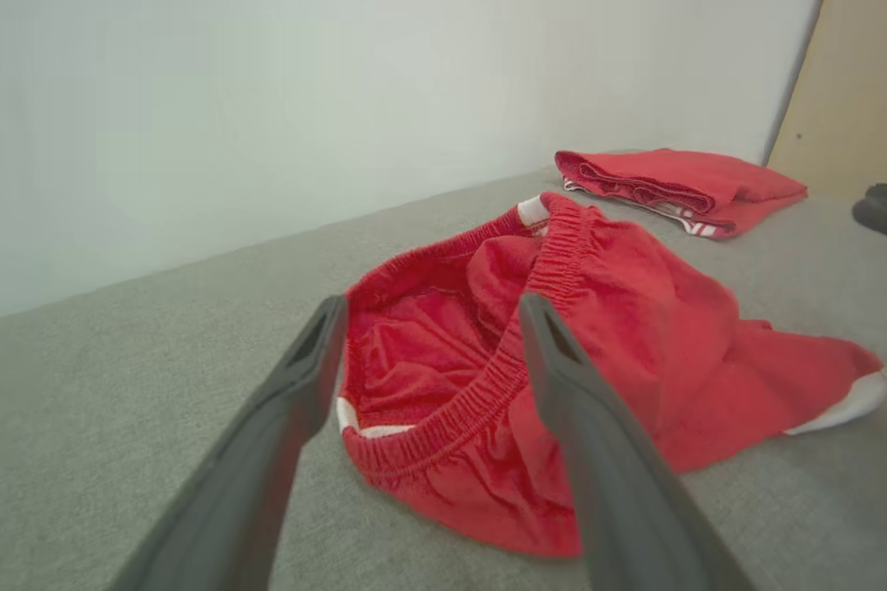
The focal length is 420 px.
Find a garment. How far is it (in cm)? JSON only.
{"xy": [714, 191], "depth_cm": 36.3}
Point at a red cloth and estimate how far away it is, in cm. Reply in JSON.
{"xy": [722, 380], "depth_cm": 21.3}
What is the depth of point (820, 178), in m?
1.126
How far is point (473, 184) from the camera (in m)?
0.690
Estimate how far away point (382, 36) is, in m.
0.519
